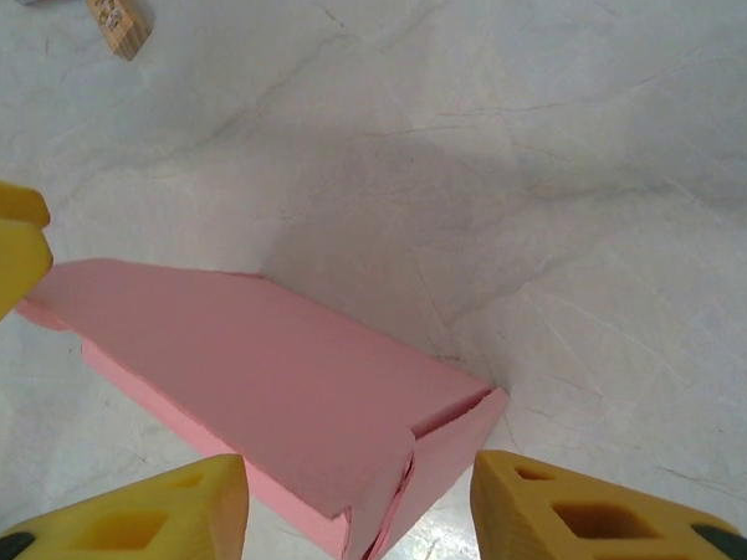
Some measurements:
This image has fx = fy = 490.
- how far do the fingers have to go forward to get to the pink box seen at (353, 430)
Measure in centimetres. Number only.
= 3.8
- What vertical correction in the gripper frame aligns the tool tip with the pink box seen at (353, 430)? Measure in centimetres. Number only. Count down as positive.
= 2.1
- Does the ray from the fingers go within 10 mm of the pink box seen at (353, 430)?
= no
